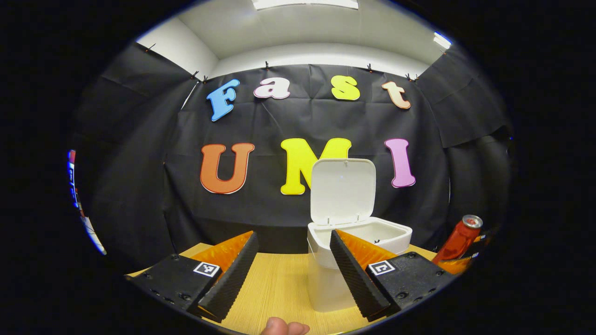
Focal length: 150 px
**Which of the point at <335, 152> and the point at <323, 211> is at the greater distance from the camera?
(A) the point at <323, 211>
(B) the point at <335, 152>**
(B)

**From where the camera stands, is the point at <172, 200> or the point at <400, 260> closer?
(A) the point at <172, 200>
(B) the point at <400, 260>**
(B)

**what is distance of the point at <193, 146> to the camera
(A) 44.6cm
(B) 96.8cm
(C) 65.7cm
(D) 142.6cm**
(C)

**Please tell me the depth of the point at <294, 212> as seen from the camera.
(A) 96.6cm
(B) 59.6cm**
(B)

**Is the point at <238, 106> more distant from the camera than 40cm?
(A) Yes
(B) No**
(A)

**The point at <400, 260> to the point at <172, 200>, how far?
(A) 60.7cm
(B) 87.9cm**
(B)

